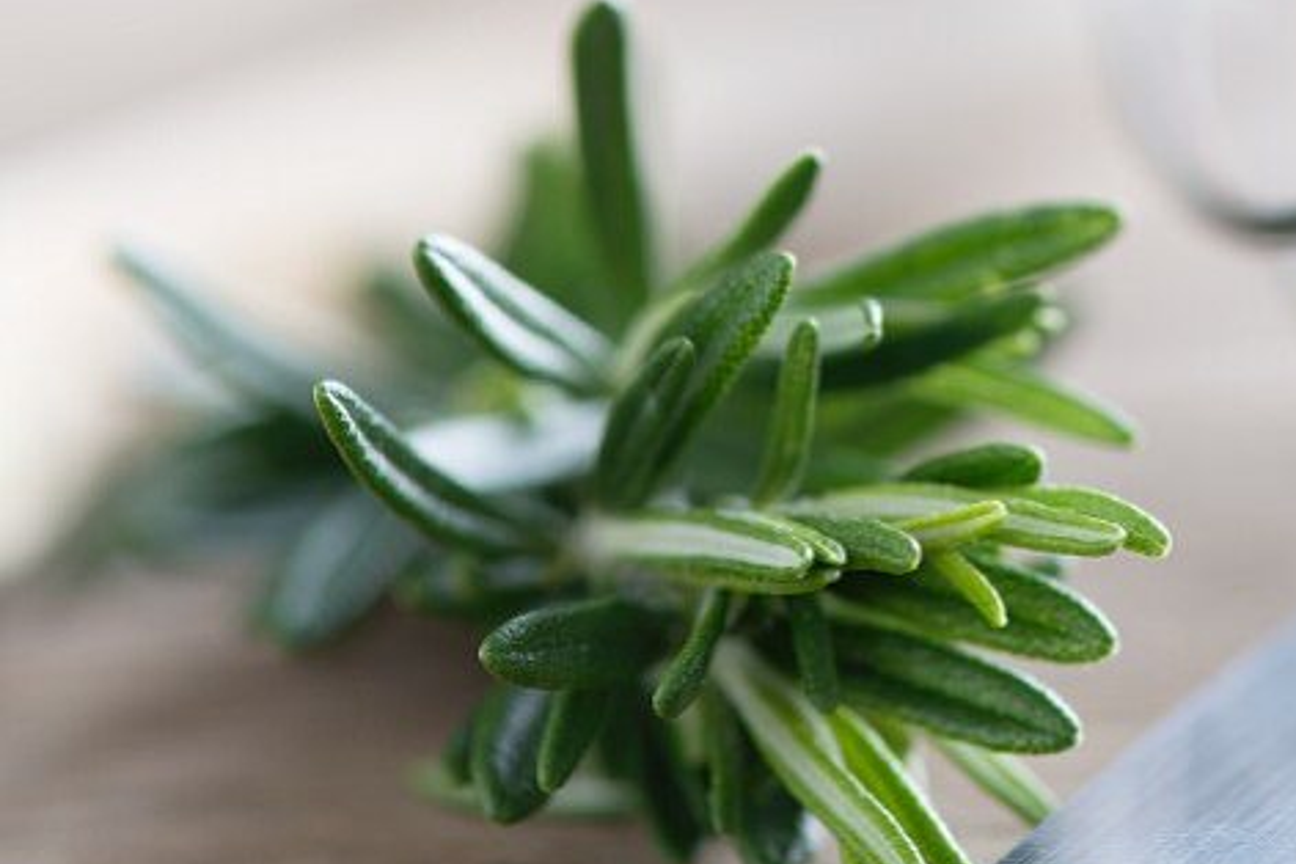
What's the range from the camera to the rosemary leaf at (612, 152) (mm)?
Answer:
263 mm
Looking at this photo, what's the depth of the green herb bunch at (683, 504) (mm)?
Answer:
254 mm
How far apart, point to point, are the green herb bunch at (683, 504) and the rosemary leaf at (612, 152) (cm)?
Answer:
2.2 cm
